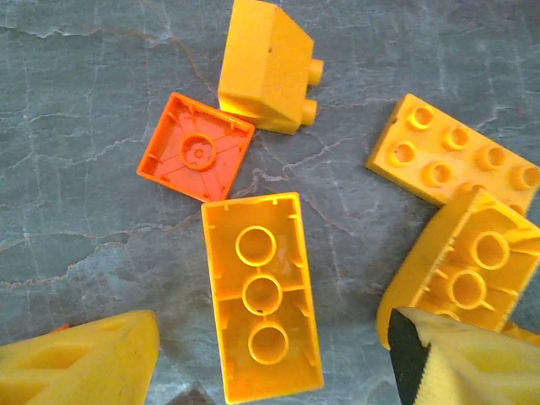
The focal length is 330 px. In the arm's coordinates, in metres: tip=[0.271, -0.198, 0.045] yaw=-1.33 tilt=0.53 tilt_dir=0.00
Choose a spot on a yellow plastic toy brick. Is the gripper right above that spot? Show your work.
Yellow plastic toy brick: at (254, 234)
Where the gripper would land: (264, 313)
Gap right in the picture: about -0.003 m
Gap up in the picture: about 0.026 m
Picture right, in the arm's axes = (cos(yaw), sin(yaw)) = (cos(-1.33), sin(-1.33)) = (0.238, -0.971)
Picture up, in the arm's axes = (-sin(yaw), cos(yaw)) = (0.971, 0.238)
Move = gap right * picture right + gap up * picture up = -0.003 * (0.238, -0.971) + 0.026 * (0.971, 0.238) = (0.025, 0.009) m
New position = tip + move = (0.271, -0.198) + (0.025, 0.009) = (0.296, -0.189) m
Length of the move = sqrt(0.025^2 + 0.009^2) = 0.027 m
Lined up (within 0.02 m)? 0.027 >= 0.02, so no
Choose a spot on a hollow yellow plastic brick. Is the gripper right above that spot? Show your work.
Hollow yellow plastic brick: at (268, 67)
Where the gripper would land: (264, 313)
Gap right in the picture: about 0.001 m
Gap up in the picture: about 0.077 m
Picture right, in the arm's axes = (cos(yaw), sin(yaw)) = (cos(-1.33), sin(-1.33)) = (0.238, -0.971)
Picture up, in the arm's axes = (-sin(yaw), cos(yaw)) = (0.971, 0.238)
Move = gap right * picture right + gap up * picture up = 0.001 * (0.238, -0.971) + 0.077 * (0.971, 0.238) = (0.075, 0.017) m
New position = tip + move = (0.271, -0.198) + (0.075, 0.017) = (0.346, -0.181) m
Length of the move = sqrt(0.075^2 + 0.017^2) = 0.077 m
Lined up (within 0.02 m)? 0.077 >= 0.02, so no
